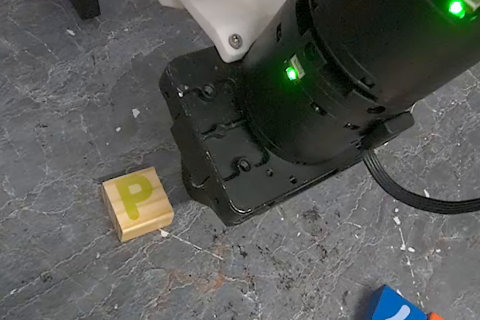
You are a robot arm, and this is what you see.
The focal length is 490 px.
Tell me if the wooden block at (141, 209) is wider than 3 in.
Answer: Nope
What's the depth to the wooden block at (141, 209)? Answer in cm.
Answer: 25.9 cm
